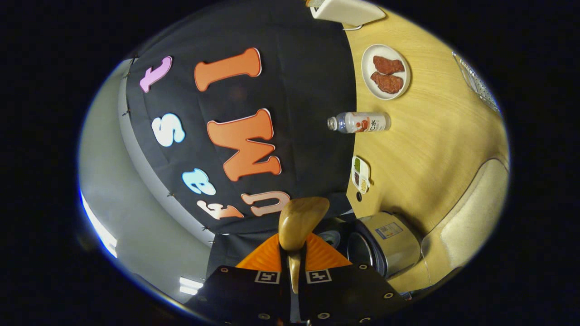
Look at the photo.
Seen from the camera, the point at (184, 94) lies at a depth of 0.471 m.
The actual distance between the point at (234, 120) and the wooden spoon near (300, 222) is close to 0.616 m.
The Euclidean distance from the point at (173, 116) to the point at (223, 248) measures 1.305 m.
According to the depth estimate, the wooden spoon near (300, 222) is 0.095 m from the camera.
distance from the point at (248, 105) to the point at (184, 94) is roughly 0.357 m
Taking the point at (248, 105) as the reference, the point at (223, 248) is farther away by 0.523 m.
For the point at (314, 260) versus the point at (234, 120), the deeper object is the point at (234, 120).
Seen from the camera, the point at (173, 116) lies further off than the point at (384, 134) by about 0.118 m.
